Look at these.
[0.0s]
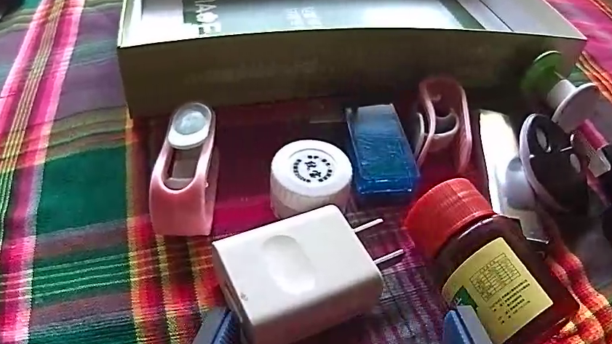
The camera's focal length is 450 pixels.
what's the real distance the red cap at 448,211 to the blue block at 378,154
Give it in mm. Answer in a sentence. The Euclidean distance from the red cap at 448,211 to the blue block at 378,154 measures 39 millimetres.
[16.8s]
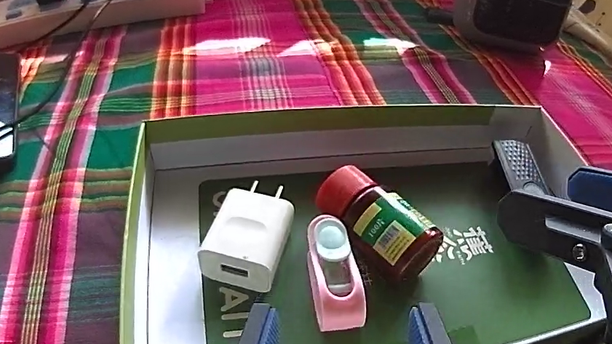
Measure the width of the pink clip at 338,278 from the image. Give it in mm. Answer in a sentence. To fit around the pink clip at 338,278, the fingers should spread 20 millimetres.
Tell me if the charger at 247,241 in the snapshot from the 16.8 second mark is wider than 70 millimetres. No
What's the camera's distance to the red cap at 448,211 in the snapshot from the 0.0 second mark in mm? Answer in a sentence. Relative to the camera, the red cap at 448,211 in the snapshot from the 0.0 second mark sits at a depth of 133 millimetres.
